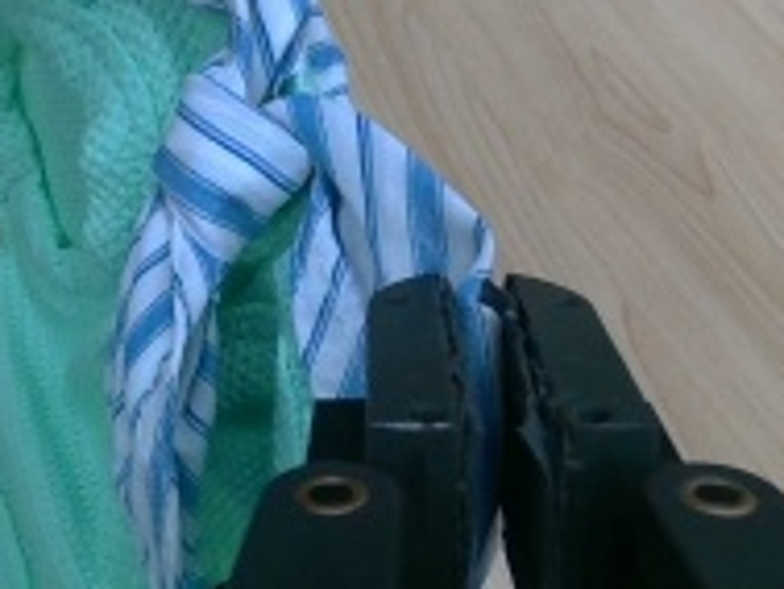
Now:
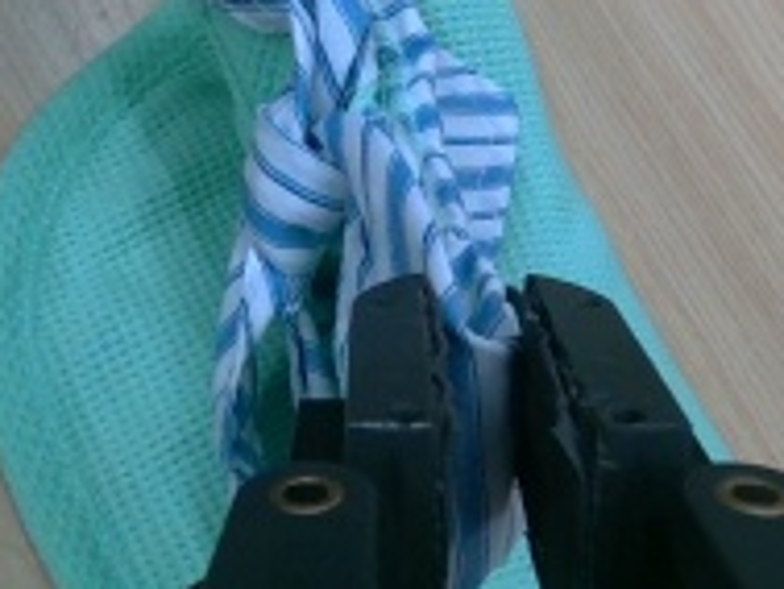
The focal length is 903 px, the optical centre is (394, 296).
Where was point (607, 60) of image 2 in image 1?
hidden
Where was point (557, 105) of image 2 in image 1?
hidden
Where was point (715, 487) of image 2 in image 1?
on the gripper
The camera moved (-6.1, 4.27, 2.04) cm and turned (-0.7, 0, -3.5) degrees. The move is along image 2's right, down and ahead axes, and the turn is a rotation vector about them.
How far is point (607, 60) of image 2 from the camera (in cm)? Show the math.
Same point in image 1: hidden, so can't triangulate
Estimated depth ≈ 22.6 cm
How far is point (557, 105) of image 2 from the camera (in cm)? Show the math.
Same point in image 1: hidden, so can't triangulate
Estimated depth ≈ 21.8 cm
